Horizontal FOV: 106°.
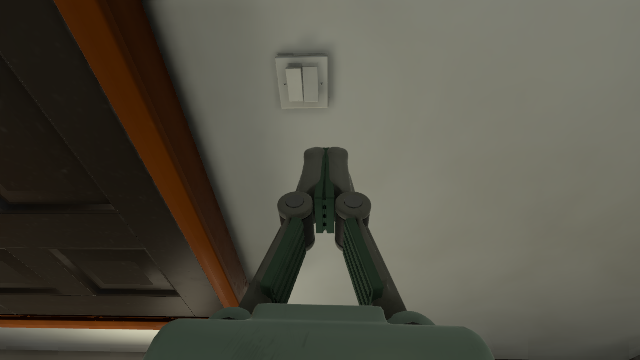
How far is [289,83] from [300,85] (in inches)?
0.73

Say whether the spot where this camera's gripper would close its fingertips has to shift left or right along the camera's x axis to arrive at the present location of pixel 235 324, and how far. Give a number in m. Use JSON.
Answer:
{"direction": "left", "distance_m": 0.022}

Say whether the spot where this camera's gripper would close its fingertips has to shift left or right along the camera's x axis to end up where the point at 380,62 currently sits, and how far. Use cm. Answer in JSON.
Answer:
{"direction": "right", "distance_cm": 9.6}

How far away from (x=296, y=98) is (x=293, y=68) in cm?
5.0

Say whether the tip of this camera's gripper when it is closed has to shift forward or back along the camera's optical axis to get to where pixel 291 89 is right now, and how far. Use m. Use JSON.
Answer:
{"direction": "forward", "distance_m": 0.277}

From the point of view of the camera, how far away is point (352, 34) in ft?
1.229

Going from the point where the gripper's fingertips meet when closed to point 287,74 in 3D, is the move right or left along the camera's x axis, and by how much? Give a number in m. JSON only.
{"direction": "left", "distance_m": 0.056}

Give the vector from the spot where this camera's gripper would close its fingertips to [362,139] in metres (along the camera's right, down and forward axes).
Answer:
(0.081, -0.079, 0.347)

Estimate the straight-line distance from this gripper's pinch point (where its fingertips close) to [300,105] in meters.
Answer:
0.329

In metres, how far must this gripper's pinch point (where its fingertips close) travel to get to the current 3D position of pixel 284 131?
0.360

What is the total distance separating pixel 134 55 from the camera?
0.339 metres

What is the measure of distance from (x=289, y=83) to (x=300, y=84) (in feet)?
0.060

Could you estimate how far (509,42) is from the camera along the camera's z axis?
0.376 metres

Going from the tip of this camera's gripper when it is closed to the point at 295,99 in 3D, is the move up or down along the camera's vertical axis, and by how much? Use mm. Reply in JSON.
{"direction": "up", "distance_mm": 139}

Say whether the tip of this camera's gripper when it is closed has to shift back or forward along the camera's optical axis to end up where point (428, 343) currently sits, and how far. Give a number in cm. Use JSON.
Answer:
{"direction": "back", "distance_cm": 8.8}

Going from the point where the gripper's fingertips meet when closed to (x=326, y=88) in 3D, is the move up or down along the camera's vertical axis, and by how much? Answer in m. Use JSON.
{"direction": "up", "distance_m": 0.155}

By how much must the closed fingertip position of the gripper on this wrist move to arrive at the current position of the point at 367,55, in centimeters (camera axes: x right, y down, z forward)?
(7.3, -19.9, 25.5)

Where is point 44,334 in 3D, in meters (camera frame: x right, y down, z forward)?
(-1.284, 0.720, 1.133)

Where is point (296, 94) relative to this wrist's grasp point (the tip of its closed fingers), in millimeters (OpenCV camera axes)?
(-44, -146, 282)

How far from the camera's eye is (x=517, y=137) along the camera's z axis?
1.549 feet
